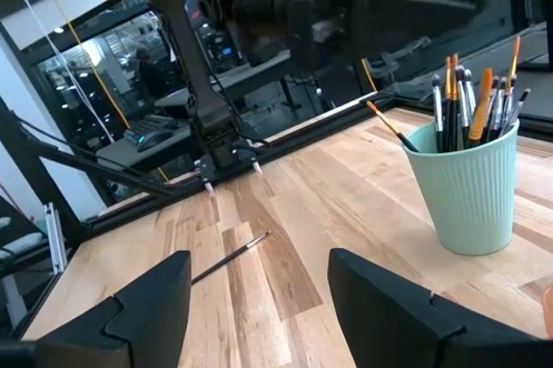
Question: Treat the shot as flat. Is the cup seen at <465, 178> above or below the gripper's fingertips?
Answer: above

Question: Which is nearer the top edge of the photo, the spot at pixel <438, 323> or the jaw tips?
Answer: the jaw tips

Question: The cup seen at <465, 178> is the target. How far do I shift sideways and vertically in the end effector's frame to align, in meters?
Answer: right by 0.166 m; down by 0.025 m

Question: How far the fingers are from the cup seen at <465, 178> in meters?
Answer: approx 0.239 m

